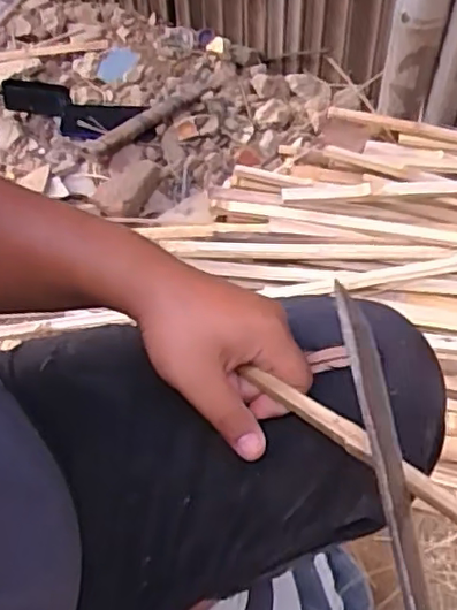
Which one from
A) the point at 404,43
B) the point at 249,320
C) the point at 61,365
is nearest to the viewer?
the point at 249,320

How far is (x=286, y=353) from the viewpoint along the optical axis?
448mm

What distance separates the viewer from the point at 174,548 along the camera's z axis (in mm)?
474

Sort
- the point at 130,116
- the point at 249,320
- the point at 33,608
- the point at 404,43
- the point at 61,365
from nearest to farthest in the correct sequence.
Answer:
the point at 33,608
the point at 249,320
the point at 61,365
the point at 404,43
the point at 130,116

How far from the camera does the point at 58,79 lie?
1.191m

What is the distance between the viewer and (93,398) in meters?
0.507

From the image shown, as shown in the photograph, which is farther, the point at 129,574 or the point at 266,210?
the point at 266,210

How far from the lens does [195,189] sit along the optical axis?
3.602 feet

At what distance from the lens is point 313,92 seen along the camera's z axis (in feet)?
3.814

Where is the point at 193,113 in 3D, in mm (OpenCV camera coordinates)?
(-57, -315, 1141)

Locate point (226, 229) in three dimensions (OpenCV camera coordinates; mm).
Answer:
(-3, -109, 1008)

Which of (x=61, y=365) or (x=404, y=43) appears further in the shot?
(x=404, y=43)

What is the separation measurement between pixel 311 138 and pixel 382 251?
10.14 inches

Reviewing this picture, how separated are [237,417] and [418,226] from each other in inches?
24.52

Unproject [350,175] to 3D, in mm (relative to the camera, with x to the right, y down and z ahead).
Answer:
(177, -188, 1011)

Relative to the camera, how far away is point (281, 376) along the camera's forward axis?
0.448 metres

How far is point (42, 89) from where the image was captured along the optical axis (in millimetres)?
1128

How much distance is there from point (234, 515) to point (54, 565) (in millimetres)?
129

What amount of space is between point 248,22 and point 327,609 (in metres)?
0.899

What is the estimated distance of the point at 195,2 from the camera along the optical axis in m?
1.181

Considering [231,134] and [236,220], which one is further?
[231,134]

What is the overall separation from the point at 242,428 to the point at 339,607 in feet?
1.373

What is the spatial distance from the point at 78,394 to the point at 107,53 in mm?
863
